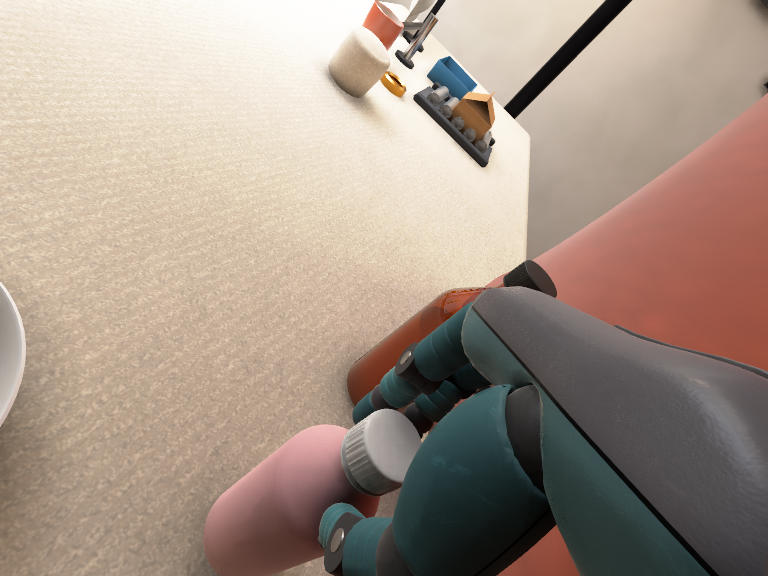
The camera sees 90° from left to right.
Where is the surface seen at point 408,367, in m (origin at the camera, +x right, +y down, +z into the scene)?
(0.010, 0.031, 0.151)

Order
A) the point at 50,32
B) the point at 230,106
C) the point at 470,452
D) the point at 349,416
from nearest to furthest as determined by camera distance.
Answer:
1. the point at 470,452
2. the point at 349,416
3. the point at 50,32
4. the point at 230,106

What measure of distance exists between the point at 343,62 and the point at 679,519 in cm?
81.3

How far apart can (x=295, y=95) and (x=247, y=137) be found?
187mm

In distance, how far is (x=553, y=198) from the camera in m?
2.431

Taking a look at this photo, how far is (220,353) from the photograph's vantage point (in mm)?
308

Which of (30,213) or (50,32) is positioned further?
(50,32)

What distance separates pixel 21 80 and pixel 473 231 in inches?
25.67

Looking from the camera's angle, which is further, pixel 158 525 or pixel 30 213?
pixel 30 213

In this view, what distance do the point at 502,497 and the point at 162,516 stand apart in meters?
0.240

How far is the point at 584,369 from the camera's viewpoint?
69mm

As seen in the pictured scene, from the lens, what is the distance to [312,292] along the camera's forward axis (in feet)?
1.330

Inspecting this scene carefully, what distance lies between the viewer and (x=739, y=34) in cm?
179.0

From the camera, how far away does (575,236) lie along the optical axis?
41.7 cm

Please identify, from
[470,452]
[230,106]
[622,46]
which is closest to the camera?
[470,452]

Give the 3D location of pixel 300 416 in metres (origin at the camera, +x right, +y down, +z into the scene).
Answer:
(-0.069, 0.106, 0.319)

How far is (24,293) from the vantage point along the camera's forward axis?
25.0cm

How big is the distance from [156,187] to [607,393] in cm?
40.2

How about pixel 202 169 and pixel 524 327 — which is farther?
pixel 202 169

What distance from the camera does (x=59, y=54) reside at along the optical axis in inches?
14.83

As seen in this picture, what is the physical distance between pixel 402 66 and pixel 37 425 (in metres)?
1.178

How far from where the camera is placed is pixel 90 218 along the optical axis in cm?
30.4

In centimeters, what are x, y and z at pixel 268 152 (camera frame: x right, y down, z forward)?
(-14.8, -17.4, 49.5)
